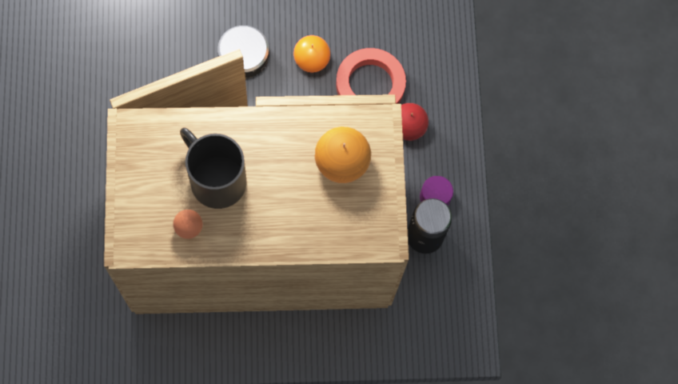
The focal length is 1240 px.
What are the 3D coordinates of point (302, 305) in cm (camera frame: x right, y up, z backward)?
(-5.7, -17.7, -194.8)

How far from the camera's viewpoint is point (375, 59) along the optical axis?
2.089 m

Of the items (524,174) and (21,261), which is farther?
(524,174)

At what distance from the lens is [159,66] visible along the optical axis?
2097 millimetres

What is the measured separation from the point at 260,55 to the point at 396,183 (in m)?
0.456

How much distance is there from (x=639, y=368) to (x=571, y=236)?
343 millimetres

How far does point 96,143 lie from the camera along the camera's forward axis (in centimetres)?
205.2

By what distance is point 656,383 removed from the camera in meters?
2.852

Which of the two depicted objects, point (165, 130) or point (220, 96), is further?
point (220, 96)

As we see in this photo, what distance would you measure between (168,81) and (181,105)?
88 millimetres

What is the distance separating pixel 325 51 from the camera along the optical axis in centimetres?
206.2

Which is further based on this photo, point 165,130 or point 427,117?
point 427,117

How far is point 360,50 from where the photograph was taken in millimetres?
2093

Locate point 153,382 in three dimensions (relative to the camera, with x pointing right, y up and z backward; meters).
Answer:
(-0.290, -0.298, -1.940)

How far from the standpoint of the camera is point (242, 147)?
1737 mm

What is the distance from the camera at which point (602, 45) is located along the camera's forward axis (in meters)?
3.097

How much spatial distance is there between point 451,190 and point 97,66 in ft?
2.069
